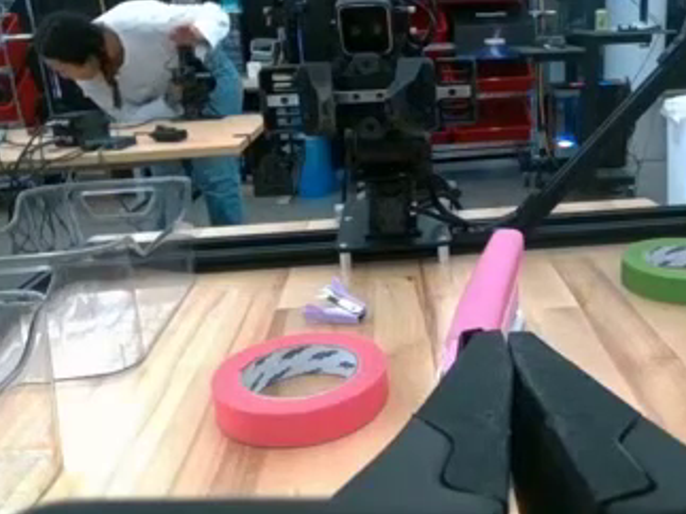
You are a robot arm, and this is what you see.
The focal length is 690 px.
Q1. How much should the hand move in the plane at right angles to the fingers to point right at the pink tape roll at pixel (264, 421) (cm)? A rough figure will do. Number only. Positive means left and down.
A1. (13, 19)

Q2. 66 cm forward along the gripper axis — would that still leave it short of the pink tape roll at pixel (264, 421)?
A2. No.

